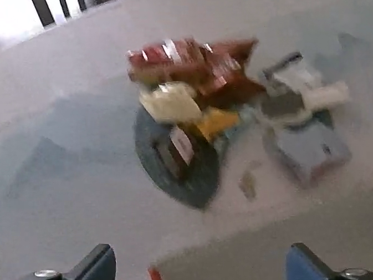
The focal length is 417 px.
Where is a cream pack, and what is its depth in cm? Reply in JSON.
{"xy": [170, 103], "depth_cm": 47.6}
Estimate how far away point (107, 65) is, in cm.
59.0
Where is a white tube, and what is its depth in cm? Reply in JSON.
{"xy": [323, 97], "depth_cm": 49.3}
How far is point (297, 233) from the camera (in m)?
0.351
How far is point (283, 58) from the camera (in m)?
0.569
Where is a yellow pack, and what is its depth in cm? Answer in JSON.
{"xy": [218, 122], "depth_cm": 48.2}
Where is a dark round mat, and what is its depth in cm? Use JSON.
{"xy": [195, 188], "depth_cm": 46.5}
